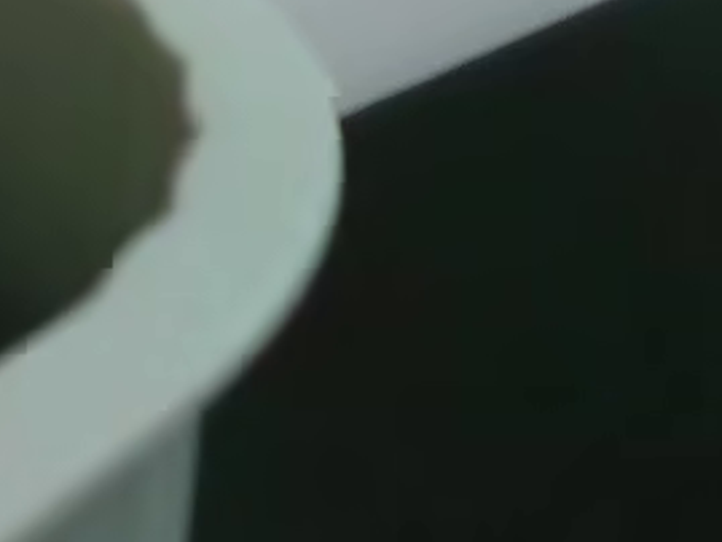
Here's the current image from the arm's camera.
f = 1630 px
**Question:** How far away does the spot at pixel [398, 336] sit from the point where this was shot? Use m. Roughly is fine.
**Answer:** 0.41 m

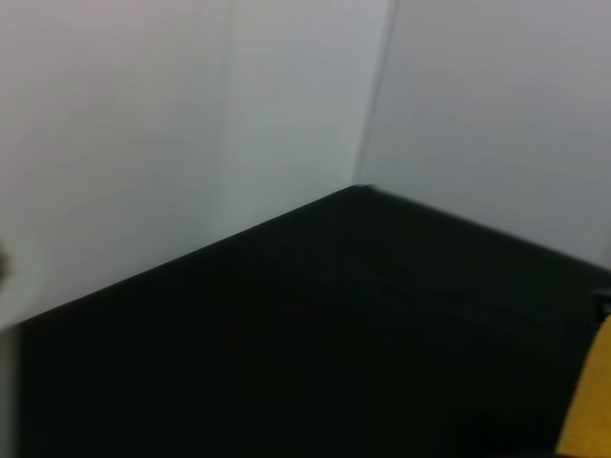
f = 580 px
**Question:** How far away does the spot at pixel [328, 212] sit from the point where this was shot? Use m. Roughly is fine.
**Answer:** 0.82 m

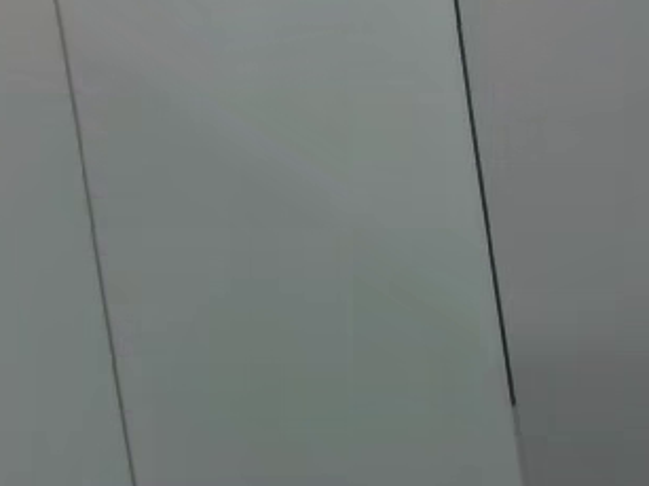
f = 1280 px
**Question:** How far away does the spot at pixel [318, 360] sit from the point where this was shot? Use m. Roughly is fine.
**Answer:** 0.72 m

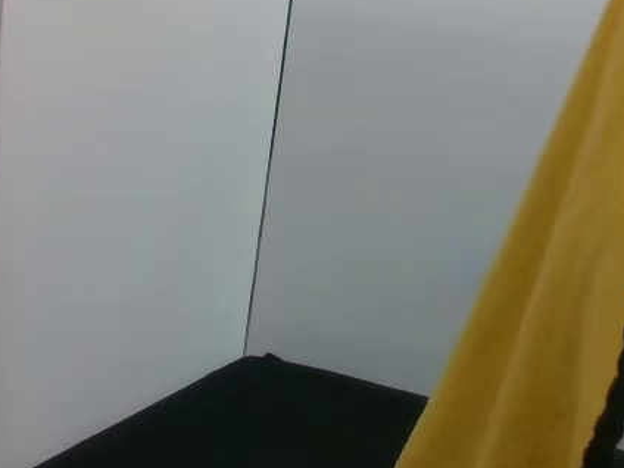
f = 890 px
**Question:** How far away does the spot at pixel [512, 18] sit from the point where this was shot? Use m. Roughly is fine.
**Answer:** 0.83 m

